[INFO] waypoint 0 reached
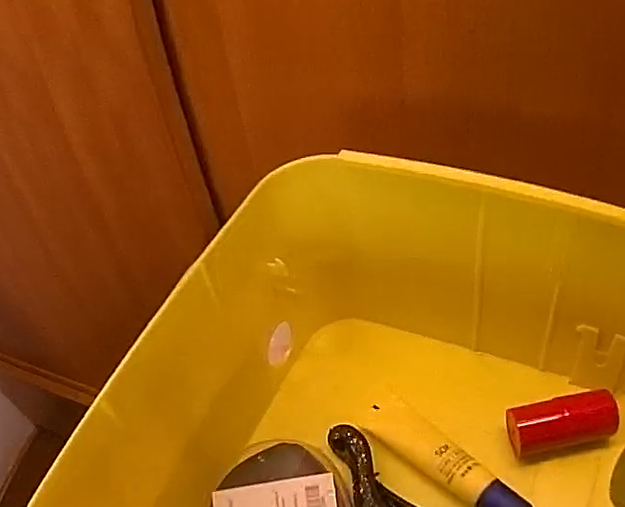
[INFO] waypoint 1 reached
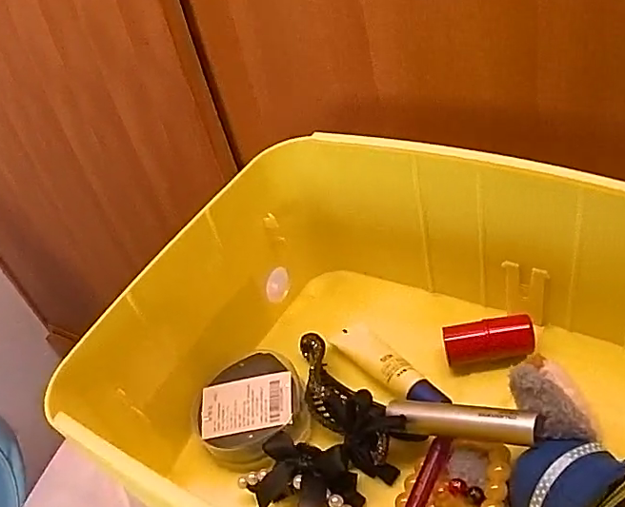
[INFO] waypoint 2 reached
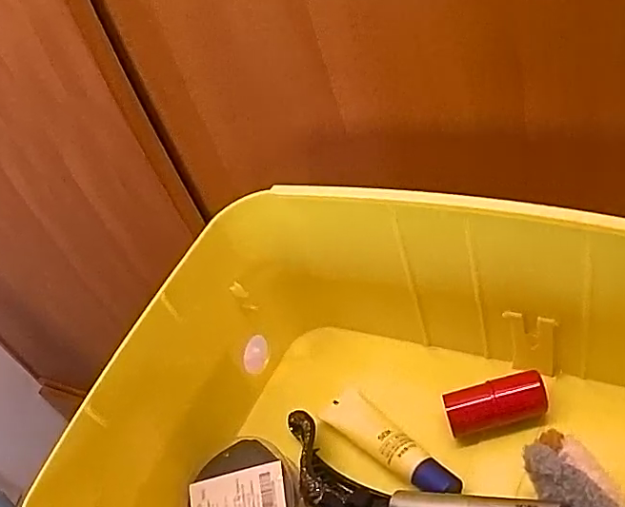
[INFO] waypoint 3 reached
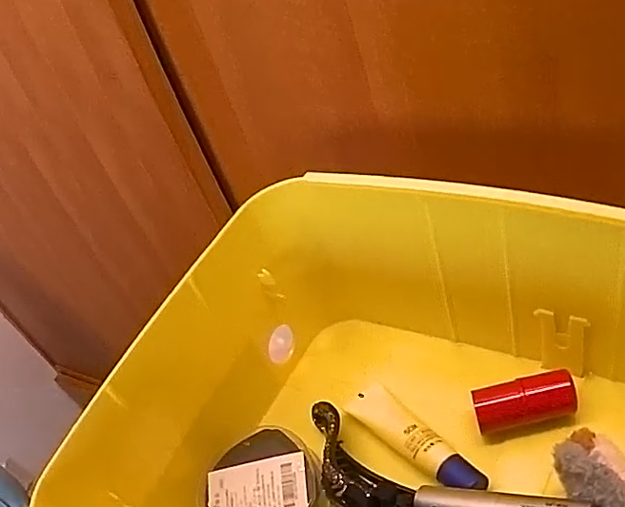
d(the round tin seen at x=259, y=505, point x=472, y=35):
27.7 centimeters
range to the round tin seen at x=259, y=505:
28.7 centimeters
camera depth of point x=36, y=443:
112.5 centimeters
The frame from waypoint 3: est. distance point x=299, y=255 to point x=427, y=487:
16.0 centimeters
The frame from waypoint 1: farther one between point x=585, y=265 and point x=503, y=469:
point x=585, y=265
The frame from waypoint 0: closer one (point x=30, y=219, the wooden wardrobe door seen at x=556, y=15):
the wooden wardrobe door seen at x=556, y=15
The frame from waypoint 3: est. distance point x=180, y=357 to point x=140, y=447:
5.0 centimeters
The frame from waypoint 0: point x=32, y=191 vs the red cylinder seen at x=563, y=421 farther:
point x=32, y=191
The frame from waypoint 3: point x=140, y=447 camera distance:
27.7 centimeters
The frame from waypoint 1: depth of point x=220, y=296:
37.1 centimeters
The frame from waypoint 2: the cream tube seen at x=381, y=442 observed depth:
29.9 centimeters
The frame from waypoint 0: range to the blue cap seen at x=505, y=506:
23.1 centimeters
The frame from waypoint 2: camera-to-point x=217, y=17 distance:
35.8 centimeters
